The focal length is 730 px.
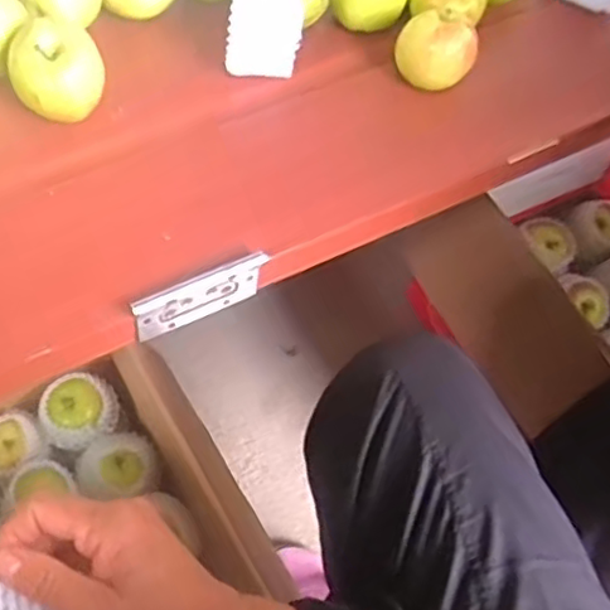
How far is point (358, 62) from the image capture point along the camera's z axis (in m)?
0.680

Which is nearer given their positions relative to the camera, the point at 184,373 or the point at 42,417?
the point at 42,417

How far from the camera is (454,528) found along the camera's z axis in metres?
0.459

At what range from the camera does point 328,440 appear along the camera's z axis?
0.550 metres

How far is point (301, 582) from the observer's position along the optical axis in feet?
2.462

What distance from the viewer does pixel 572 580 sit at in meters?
0.458

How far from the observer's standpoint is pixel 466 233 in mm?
823

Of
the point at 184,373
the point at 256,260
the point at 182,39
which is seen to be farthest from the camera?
the point at 184,373

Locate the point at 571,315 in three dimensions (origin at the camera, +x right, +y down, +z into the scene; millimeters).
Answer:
(246, 15, 750)

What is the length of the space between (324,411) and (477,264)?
32.7 centimetres

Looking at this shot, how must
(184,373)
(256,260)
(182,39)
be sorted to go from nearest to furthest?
(256,260), (182,39), (184,373)

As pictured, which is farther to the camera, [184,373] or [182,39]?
[184,373]

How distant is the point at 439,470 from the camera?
1.560ft

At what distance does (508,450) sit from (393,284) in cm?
53.9

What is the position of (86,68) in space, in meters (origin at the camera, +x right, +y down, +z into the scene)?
(-0.169, -0.180, 0.562)

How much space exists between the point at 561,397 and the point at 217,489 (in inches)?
14.62

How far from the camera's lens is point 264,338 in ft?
3.240

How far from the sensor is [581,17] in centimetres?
75.3

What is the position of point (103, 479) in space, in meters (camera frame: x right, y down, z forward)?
(-0.192, 0.167, 0.665)

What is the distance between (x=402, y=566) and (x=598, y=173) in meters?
0.706

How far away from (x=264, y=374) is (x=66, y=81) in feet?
1.664

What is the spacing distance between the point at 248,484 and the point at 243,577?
12.27 inches
